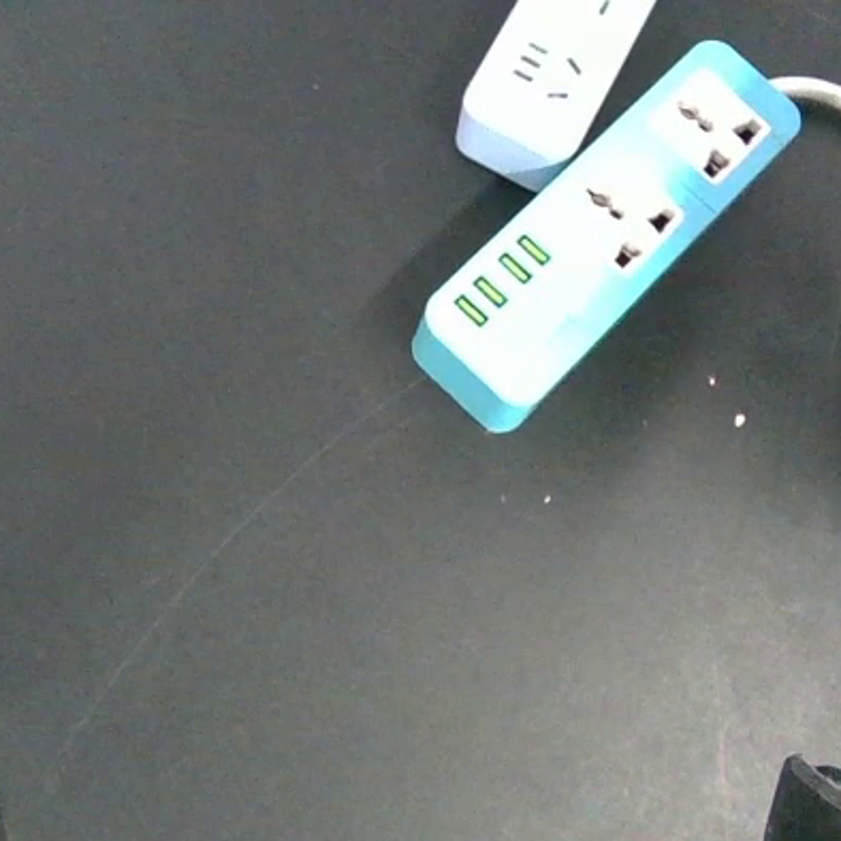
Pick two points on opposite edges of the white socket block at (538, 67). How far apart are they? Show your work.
True size ≈ 4.5 cm
Edges: (492, 43), (603, 102)
Size in the image = √((603 − 492)² + (102 − 43)²) = 126 px
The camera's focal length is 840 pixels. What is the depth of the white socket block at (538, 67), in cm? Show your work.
Distance from the camera = focal length × true size ÷ size in the image = 840 × 4.5 ÷ 126 = 30.0 cm
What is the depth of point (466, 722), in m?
0.281
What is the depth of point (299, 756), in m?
0.274
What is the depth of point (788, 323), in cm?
31.8
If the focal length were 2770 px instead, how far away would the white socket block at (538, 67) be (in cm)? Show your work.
Distance from the camera = focal length × true size ÷ size in the image = 2770 × 4.5 ÷ 126 = 98.9 cm
